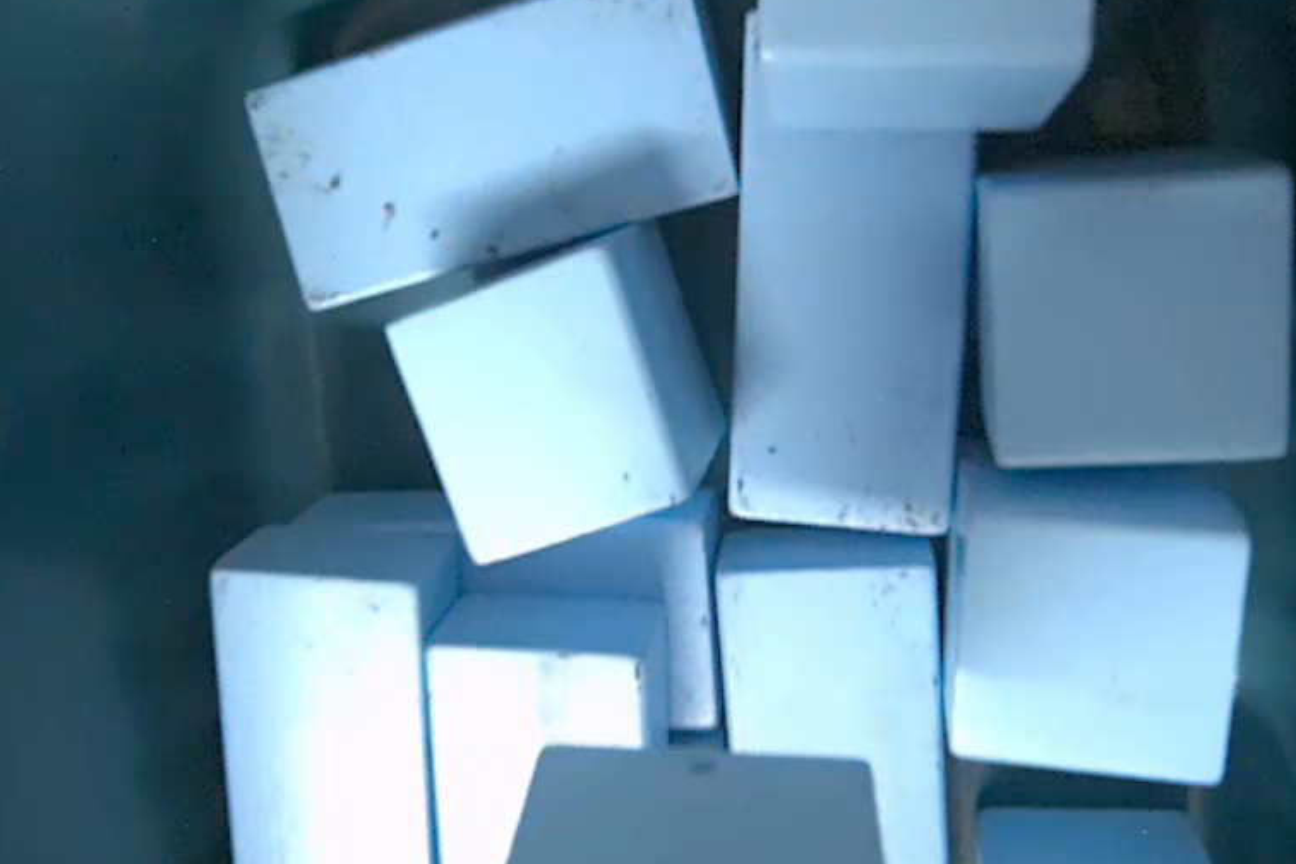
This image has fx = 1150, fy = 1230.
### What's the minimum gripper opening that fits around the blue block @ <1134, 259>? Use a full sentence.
Edge to edge, the blue block @ <1134, 259> spans 32 millimetres.

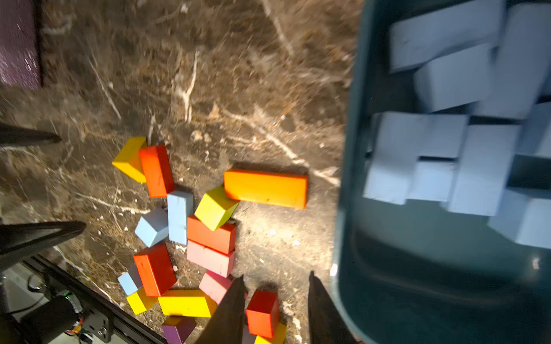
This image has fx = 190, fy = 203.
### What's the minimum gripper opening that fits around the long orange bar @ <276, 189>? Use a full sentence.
Edge to edge, the long orange bar @ <276, 189> spans 31 millimetres.

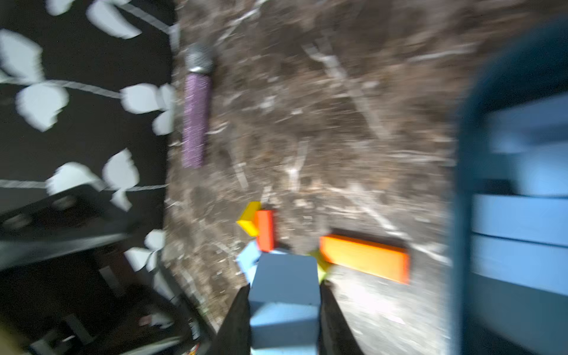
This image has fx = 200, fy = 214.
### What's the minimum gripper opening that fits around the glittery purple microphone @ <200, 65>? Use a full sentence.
Edge to edge, the glittery purple microphone @ <200, 65> spans 47 millimetres.

